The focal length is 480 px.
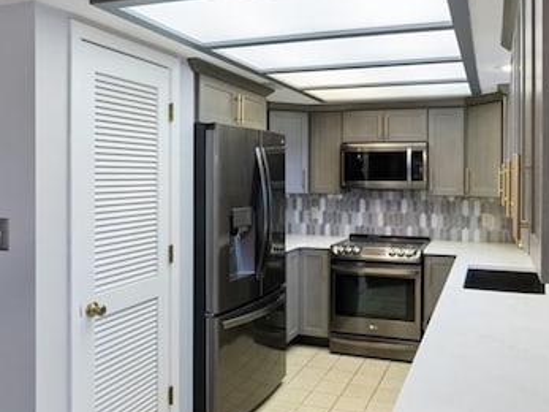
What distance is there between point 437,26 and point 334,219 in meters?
3.01

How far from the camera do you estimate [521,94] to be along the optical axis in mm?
1188

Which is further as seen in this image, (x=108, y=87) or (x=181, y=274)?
(x=181, y=274)

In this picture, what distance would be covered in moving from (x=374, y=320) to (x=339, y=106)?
1884 millimetres

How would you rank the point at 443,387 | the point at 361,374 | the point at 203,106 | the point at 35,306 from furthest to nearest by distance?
the point at 361,374 > the point at 203,106 > the point at 35,306 > the point at 443,387

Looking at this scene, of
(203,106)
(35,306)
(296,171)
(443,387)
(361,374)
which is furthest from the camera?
(296,171)

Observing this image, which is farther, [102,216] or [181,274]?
[181,274]

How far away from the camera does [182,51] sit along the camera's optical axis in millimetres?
2551

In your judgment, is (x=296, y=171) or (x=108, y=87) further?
(x=296, y=171)

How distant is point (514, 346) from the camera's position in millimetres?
1713

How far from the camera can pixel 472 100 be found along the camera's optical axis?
3796 mm

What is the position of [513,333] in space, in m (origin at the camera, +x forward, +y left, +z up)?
(1.85, -0.96, -0.51)

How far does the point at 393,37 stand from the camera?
6.67ft

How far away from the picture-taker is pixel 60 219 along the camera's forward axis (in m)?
2.07

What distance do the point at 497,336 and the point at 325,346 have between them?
102 inches

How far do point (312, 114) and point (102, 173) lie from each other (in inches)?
100

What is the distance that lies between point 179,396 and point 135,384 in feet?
1.29

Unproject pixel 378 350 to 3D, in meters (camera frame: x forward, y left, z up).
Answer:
(3.94, -0.88, -1.20)

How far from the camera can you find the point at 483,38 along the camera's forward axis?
214 cm

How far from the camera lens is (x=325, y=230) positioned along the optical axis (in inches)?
189

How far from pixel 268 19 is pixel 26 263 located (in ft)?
4.47

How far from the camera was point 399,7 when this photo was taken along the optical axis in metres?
1.73

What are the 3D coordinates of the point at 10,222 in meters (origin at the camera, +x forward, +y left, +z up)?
(2.02, 1.02, -0.06)
